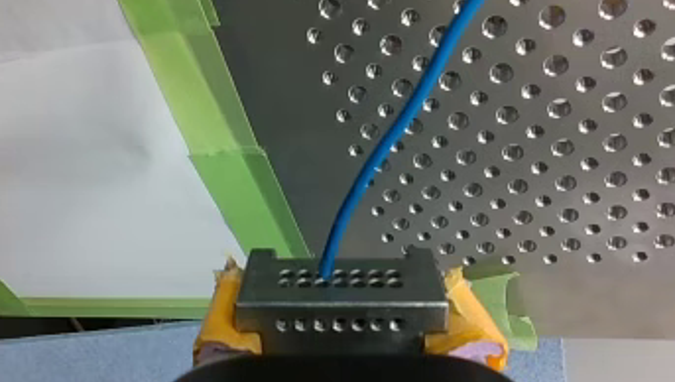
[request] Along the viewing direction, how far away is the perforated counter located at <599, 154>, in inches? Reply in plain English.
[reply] The camera is separated from the perforated counter located at <599, 154> by 10.1 in.
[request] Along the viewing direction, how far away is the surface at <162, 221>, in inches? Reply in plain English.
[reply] The camera is separated from the surface at <162, 221> by 14.4 in.
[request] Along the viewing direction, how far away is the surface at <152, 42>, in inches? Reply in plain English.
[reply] The camera is separated from the surface at <152, 42> by 10.7 in.
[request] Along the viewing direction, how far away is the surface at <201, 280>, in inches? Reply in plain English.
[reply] The camera is separated from the surface at <201, 280> by 15.8 in.
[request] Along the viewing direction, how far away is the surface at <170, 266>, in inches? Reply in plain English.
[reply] The camera is separated from the surface at <170, 266> by 15.7 in.
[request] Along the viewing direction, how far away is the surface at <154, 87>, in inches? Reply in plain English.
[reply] The camera is separated from the surface at <154, 87> by 11.4 in.
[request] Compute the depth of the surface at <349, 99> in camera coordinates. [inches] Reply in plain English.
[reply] The surface at <349, 99> lies at roughly 10.5 in from the camera.
